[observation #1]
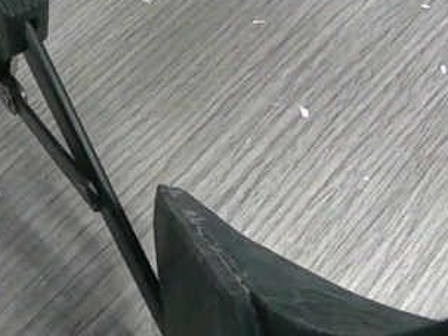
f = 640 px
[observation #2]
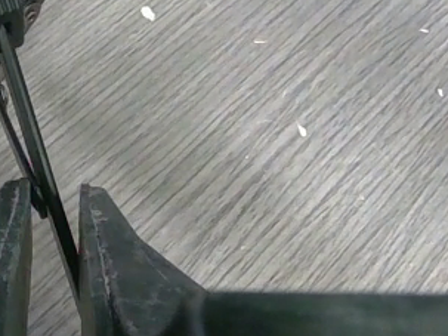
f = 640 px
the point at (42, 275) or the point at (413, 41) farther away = The point at (413, 41).
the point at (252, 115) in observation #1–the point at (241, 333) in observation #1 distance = 118 mm.
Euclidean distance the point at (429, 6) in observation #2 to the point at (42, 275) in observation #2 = 159 mm.
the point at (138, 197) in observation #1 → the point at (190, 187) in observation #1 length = 15 mm.
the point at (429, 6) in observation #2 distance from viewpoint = 237 mm.
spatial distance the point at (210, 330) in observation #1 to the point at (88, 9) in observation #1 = 127 mm.
